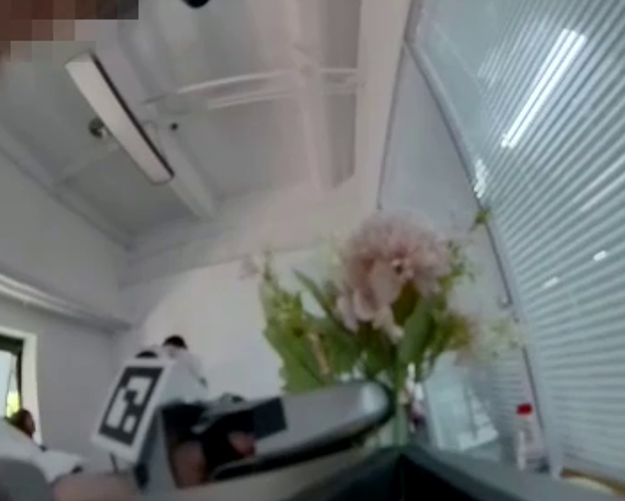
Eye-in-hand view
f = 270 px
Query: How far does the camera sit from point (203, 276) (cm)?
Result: 321.9 cm.
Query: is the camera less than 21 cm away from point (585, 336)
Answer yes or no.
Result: No.
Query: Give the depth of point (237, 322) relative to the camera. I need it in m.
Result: 2.851 m.
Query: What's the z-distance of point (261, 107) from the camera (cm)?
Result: 267.7 cm.
